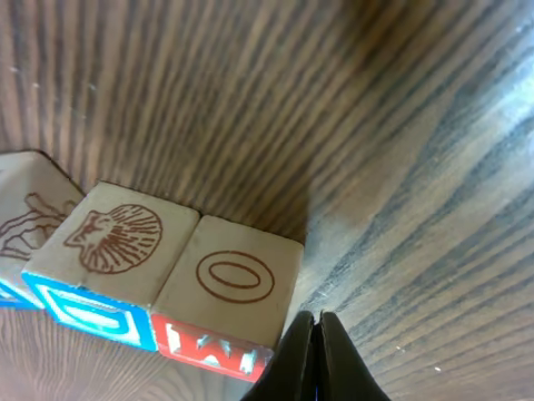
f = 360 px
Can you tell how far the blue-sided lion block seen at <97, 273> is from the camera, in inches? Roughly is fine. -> 3 in, roughly.
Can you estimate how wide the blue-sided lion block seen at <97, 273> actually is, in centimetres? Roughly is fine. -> About 3 cm.
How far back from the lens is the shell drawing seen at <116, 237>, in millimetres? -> It's 88 mm away.
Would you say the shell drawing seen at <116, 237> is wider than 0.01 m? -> Yes
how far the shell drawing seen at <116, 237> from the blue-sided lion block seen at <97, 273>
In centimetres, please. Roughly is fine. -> I get 1 cm.
